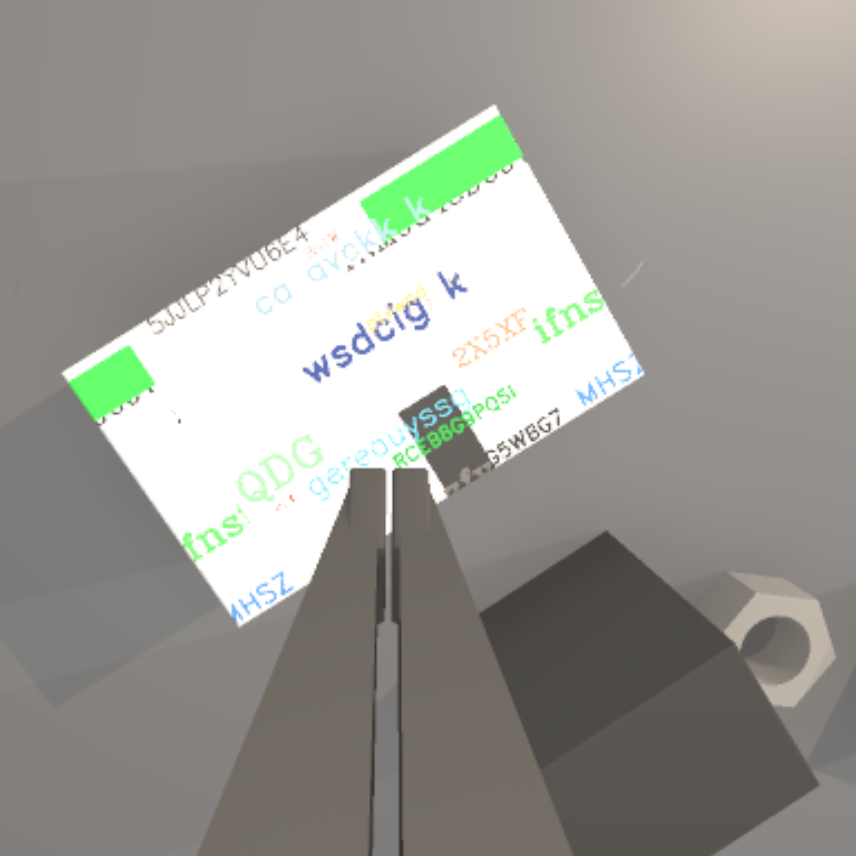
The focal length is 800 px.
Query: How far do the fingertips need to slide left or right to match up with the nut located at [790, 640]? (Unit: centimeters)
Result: Around 14.0 cm to the right.
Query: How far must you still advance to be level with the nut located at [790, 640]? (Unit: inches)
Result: Looks like 3.3 in.
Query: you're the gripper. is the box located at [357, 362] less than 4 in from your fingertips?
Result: Yes
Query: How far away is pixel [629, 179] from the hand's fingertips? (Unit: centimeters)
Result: Distance is 17.4 cm.
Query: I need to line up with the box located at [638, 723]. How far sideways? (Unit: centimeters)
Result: Something like 6.0 cm to the right.
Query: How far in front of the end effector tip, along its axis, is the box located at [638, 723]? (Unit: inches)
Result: Around 0.5 in to go.
